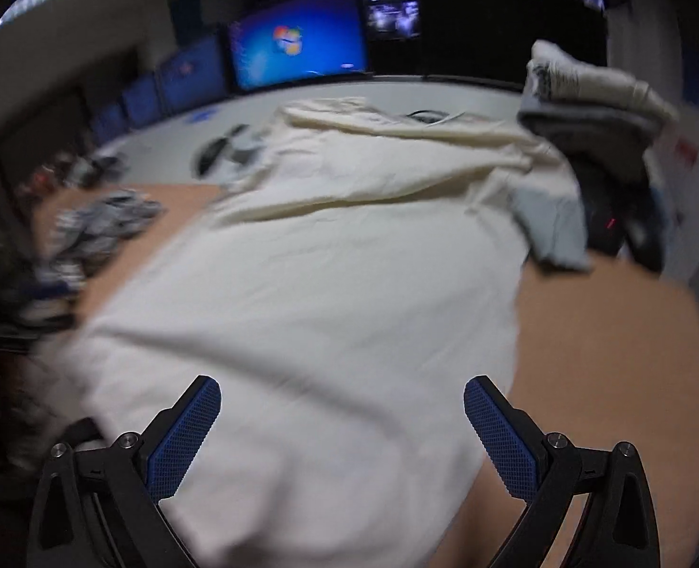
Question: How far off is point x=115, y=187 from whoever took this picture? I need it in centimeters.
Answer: 78.0 centimeters.

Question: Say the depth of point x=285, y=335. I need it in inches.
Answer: 8.8 inches.

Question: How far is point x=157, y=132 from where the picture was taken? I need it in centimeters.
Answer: 89.2 centimeters.

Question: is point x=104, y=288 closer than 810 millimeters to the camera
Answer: Yes.

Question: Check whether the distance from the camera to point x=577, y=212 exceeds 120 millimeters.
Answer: Yes.

